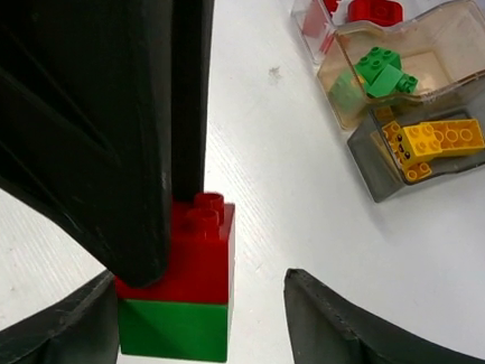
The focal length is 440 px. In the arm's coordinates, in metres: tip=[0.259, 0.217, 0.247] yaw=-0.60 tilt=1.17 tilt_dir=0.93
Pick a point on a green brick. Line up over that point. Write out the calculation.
Green brick: pixel (174, 329)
Where the gripper would land: (203, 277)
Offset right in the image ~ -0.011 m
Offset up in the image ~ -0.018 m
Image right, in the arm's axes = (cos(yaw), sin(yaw)) = (cos(-0.60), sin(-0.60)) = (0.825, -0.565)
Image up, in the arm's axes = (-sin(yaw), cos(yaw)) = (0.565, 0.825)
Move = offset right * image right + offset up * image up = -0.011 * (0.825, -0.565) + (-0.018) * (0.565, 0.825) = (-0.019, -0.009) m
Target = tip + move = (0.259, 0.217) + (-0.019, -0.009) = (0.240, 0.208) m
Length of the move = sqrt((-0.019)**2 + (-0.009)**2) = 0.021 m
Lined up already (within 0.02 m)? 0.021 >= 0.02, so no
